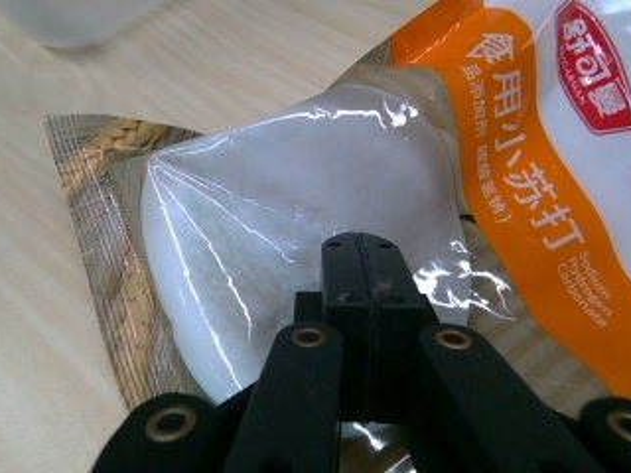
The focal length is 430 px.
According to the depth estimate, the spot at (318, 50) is 178 mm from the camera.
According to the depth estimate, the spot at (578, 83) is 155 mm from the camera.
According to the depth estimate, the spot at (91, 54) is 172 mm from the camera.
